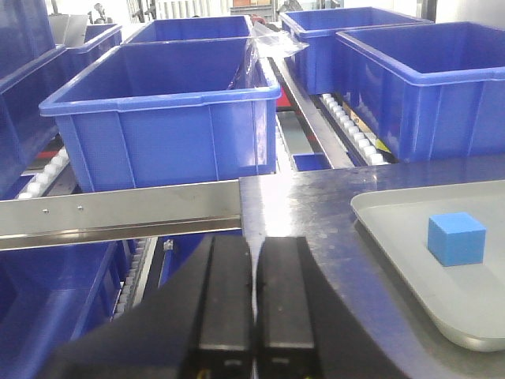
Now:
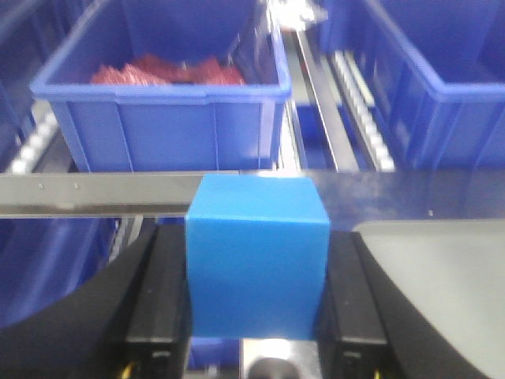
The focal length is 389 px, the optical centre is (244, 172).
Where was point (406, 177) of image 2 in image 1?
[403, 167]
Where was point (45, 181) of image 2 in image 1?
[48, 205]
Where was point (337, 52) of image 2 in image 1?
[325, 94]
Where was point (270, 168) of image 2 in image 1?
[268, 173]
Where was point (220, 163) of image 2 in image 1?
[220, 173]
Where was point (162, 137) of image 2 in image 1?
[162, 148]
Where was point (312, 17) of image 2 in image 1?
[295, 49]
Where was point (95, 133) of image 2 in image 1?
[98, 148]
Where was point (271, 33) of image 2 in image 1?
[258, 60]
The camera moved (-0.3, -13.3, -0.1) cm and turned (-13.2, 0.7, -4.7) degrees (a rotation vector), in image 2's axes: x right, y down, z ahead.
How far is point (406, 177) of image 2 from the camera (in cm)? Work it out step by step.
Match in image 1: (403, 167)
Lens distortion: small
Corrected for the turn = (403, 167) rotated by (13.2, -0.7, 4.7) degrees = (405, 89)
Disparity in y = 89 − 177 = -88 px
Pixels from centre = 89 − 172 = -83 px
Depth = (focal length × move down − pixels from centre × move ahead) / disparity = (389 × (-13.3) − (-83) × (-0.1)) / (-88) = (-5173.7 − 8.3) / (-88) = -5182 / (-88) = 58.9 cm
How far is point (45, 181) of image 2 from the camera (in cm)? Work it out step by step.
Match in image 1: (48, 205)
Lens distortion: small
Corrected for the turn = (48, 205) rotated by (13.2, -0.7, 4.7) degrees = (41, 98)
Disparity in y = 98 − 181 = -83 px
Pixels from centre = 98 − 172 = -74 px
Depth = (focal length × move down − pixels from centre × move ahead) / disparity = (389 × (-13.3) − (-74) × (-0.1)) / (-83) = (-5173.7 − 7.4) / (-83) = -5181.1 / (-83) = 62.4 cm
